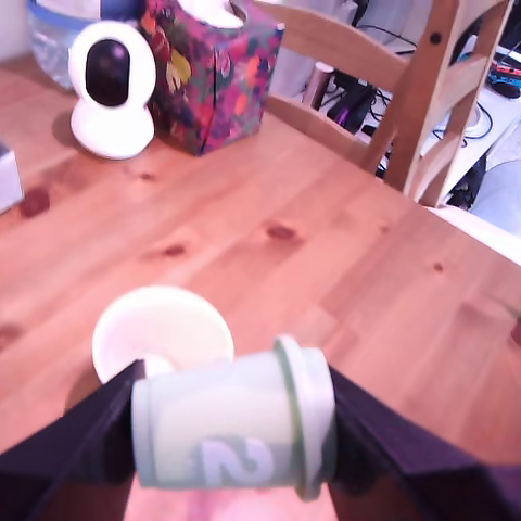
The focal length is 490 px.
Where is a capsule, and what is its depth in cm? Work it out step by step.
Pixel: (233, 433)
Opposite edges: (131, 417), (333, 417)
Apparent span = 333 - 131 = 202 px
Real span ≈ 4.2 cm
Depth = focal length · real span / apparent span = 490 · 4.2 / 202 = 10.2 cm
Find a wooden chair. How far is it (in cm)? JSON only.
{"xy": [419, 99], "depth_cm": 65.9}
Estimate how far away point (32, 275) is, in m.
0.40
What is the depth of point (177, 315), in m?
0.32
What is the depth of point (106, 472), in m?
0.10
